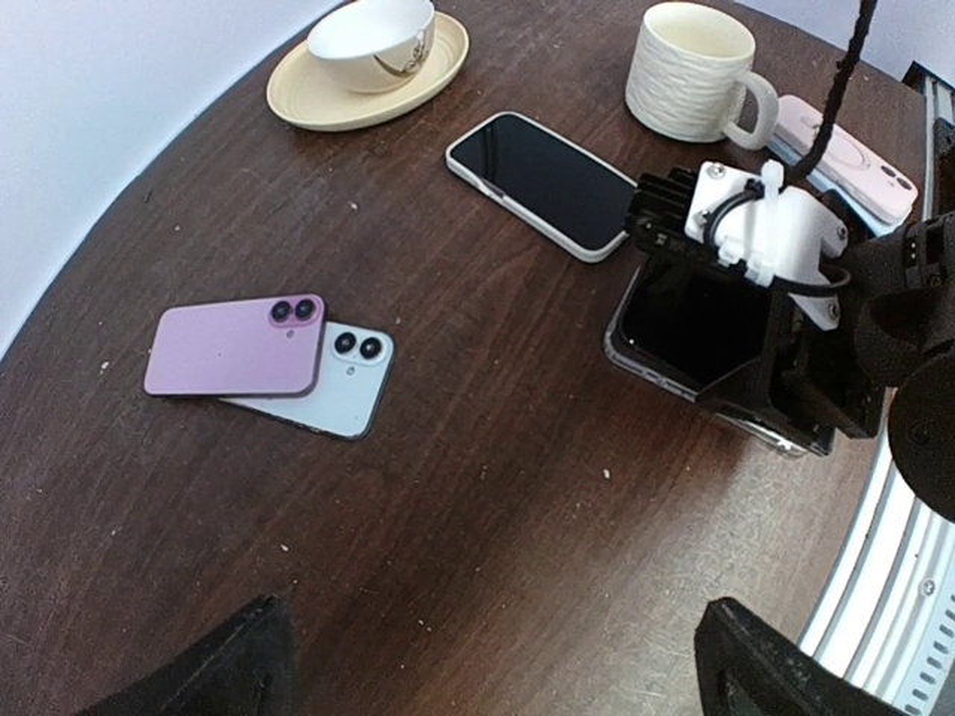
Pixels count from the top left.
> On a mirror-reversed display of this view, which side of the purple phone at (236, 348) would the white mug at (690, 72) show up on, right or left?
Left.
> Someone facing the camera is told to glance toward the white mug at (690, 72). With 12 o'clock straight ahead, should they glance nearer 3 o'clock or 9 o'clock?
9 o'clock.
> Looking from the camera, should the label 'the purple phone at (236, 348) is on the right of the black phone at (694, 328)' be rejected?
Yes.
> If you scatter-plot the objects' pixel coordinates on matplotlib's default y-up axes without inverting them, which of the purple phone at (236, 348) or the white mug at (690, 72) is plotted lower?
The white mug.
